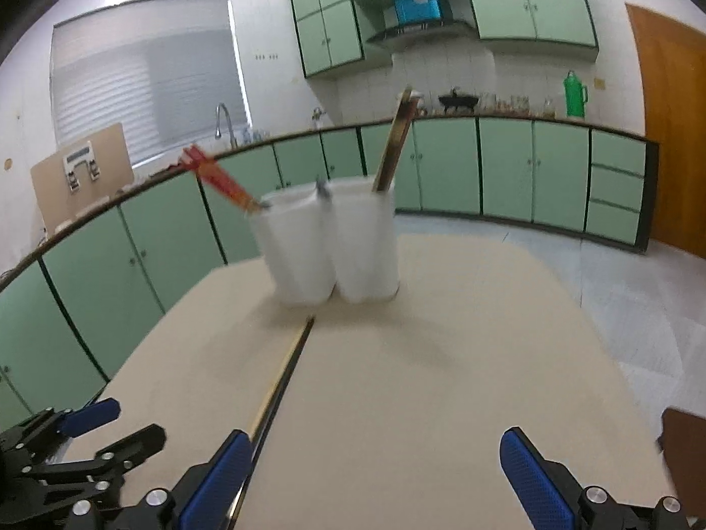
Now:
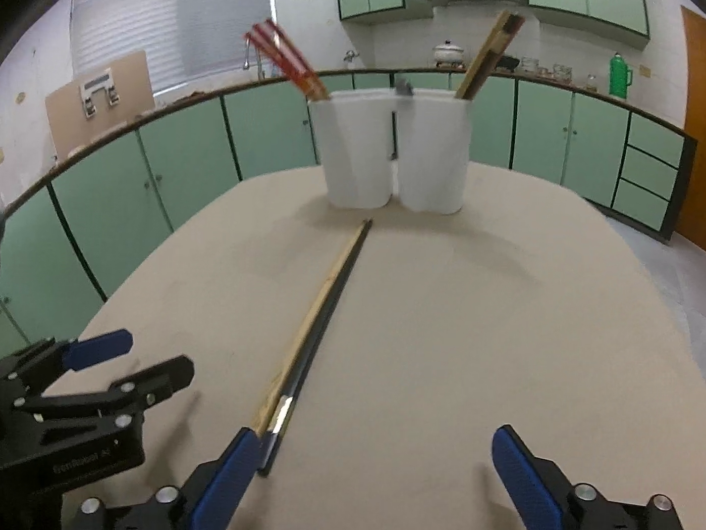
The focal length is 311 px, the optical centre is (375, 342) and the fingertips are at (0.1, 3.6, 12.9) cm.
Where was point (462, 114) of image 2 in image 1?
[379, 208]
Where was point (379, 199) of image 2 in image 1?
[323, 292]
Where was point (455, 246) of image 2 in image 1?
[386, 338]
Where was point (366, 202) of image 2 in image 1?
[311, 297]
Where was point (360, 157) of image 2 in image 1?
[296, 263]
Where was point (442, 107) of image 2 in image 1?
[359, 205]
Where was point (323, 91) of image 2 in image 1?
[255, 204]
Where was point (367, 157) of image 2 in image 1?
[303, 261]
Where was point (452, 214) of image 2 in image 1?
[389, 299]
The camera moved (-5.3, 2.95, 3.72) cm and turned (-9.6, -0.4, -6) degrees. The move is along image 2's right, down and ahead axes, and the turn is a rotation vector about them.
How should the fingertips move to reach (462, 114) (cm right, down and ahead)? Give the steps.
In image 1: (379, 208)
Lens distortion: too large to triangulate
Estimated depth ~ 20.0 cm
Right of the camera ~ 7.2 cm
Down from the camera ~ -18.9 cm
Offset = (right, down, depth) - fingertips = (7.2, -18.9, 20.0) - (0.1, 3.6, 12.9) = (7.1, -22.5, 7.1) cm
If I closed now, would that point be between the fingertips? no
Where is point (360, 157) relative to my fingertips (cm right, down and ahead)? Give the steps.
In image 1: (296, 263)
Lens distortion: large, but it mostly cancels out here
Without the rotation = (296, 263) rotated by (9.6, 0.4, 6) degrees = (306, 196)
Disparity in x = 306 - 360 = -54 px
Pixels from centre = 306 - 375 = -69 px
Depth = (focal length * move right - pixels from centre * move ahead) / disparity = (311 * (-5.3) - (-69) * 3.72) / (-54) = (-1648.3 - (-256.68)) / (-54) = -1391.62 / (-54) = 25.8 cm
Right of the camera ~ -1.5 cm
Down from the camera ~ -17.6 cm
Offset = (right, down, depth) - fingertips = (-1.5, -17.6, 25.8) - (0.1, 3.6, 12.9) = (-1.6, -21.2, 12.9) cm
If I closed now, would that point be between the fingertips? no
